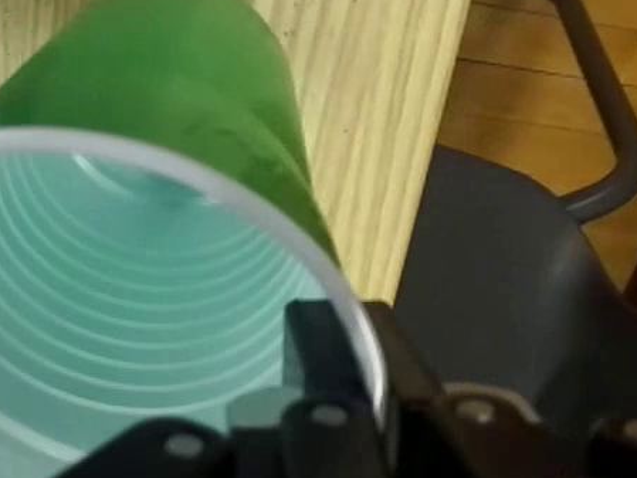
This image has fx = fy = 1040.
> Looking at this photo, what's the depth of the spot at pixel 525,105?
1162 mm, roughly.
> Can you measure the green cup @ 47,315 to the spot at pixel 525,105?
Straight line: 1008 mm.
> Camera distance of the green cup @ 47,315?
204 mm from the camera.
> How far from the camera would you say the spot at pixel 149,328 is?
The camera is 215 mm from the spot at pixel 149,328.
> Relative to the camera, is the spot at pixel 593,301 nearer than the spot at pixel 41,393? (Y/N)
N
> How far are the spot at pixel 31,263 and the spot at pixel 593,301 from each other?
Around 538 mm, point to point.
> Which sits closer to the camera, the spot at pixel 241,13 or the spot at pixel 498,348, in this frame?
That would be the spot at pixel 241,13.
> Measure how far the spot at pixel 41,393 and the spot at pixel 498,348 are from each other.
Somewhere around 569 mm.
